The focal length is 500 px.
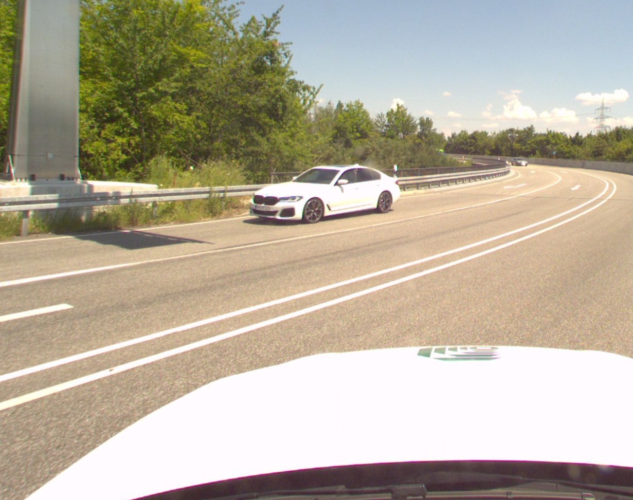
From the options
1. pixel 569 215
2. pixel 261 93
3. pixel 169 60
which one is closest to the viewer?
pixel 569 215

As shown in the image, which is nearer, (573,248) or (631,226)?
(573,248)

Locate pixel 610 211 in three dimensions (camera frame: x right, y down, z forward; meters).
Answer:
(9.31, -0.99, 14.29)

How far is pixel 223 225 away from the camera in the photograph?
14148 millimetres

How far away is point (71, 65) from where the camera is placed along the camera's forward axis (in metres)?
14.4

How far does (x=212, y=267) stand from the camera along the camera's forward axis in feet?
27.4

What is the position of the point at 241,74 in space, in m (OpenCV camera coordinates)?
(-3.12, -7.57, 22.52)

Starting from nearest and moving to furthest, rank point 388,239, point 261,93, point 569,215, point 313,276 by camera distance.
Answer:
point 313,276 < point 388,239 < point 569,215 < point 261,93

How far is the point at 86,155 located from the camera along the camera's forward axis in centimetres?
1849

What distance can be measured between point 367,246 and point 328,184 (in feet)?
16.6

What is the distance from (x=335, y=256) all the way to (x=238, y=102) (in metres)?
15.6

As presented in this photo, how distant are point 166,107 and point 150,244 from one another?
34.5 ft

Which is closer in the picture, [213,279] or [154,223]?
[213,279]

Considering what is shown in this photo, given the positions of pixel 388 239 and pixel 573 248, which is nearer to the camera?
pixel 573 248

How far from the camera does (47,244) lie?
11.9m

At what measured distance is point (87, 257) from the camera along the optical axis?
10031mm

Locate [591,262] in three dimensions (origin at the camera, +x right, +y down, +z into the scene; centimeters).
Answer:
(434, 29, 732)

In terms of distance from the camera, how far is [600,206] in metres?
15.9

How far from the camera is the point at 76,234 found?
13.5 meters

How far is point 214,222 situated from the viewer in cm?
1480

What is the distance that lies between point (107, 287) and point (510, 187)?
2455cm

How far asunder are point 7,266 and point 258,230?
4.71 metres

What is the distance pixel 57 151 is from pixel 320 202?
6707mm
